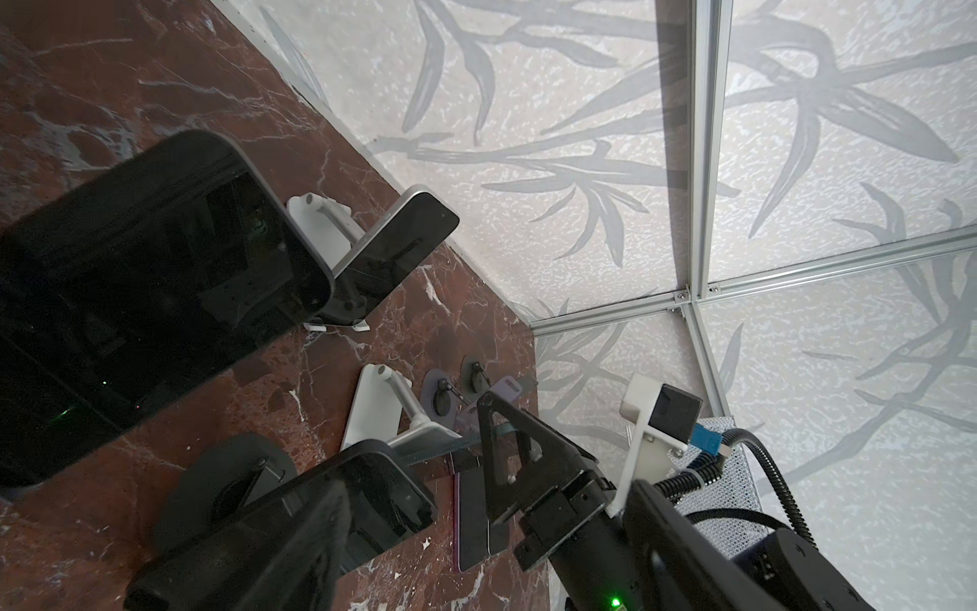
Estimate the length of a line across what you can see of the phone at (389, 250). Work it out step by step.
True span: about 14.0 cm
Opposite edges: (321, 319), (439, 201)
Span in pixels = sqrt((439 - 321)^2 + (319 - 201)^2) = 167 px
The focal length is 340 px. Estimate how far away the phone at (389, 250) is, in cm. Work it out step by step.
Depth = focal length * true span / span in pixels = 340 * 14.0 / 167 = 28.5 cm
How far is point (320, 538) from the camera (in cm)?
8.0
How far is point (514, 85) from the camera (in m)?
0.401
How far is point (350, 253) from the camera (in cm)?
26.1
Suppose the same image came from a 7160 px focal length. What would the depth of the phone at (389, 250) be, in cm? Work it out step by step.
Depth = focal length * true span / span in pixels = 7160 * 14.0 / 167 = 600.2 cm
